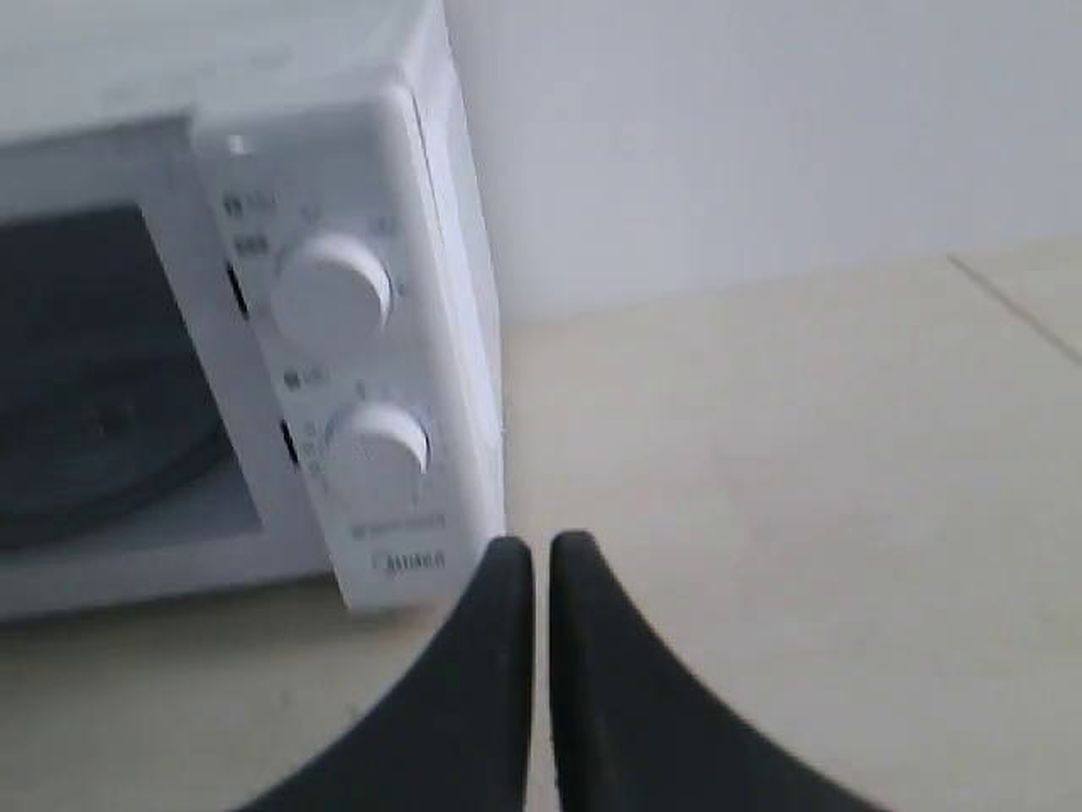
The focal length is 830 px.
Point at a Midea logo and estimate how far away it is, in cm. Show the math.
Pixel: (389, 565)
Endpoints: (372, 566), (443, 564)
Span in the image = √((443 - 372)² + (566 - 564)²) = 71 px
True span ≈ 3.4 cm
Depth = focal length × true span / span in the image = 830 × 3.4 / 71 = 39.7 cm
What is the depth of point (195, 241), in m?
0.323
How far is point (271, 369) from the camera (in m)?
0.351
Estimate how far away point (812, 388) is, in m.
0.567
